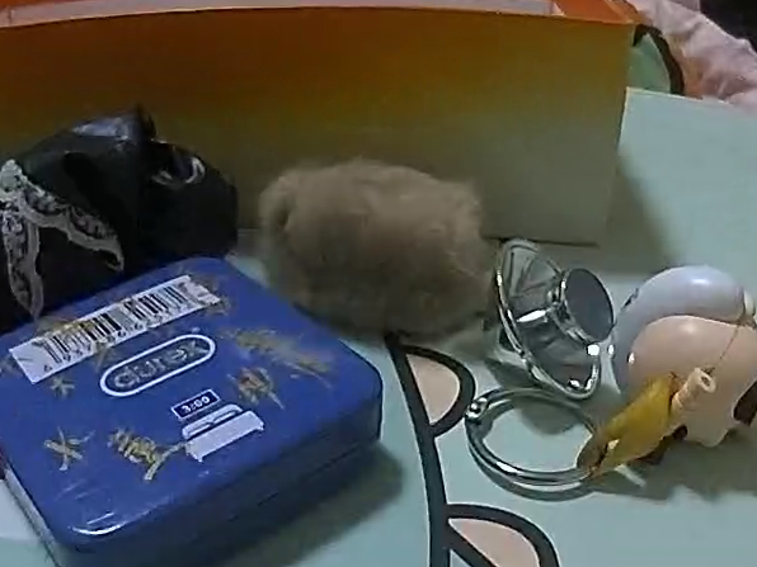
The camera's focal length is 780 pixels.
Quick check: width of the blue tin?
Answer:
6.6 cm
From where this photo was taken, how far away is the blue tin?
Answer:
13.5 cm
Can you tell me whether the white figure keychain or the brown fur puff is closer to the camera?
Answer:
the white figure keychain
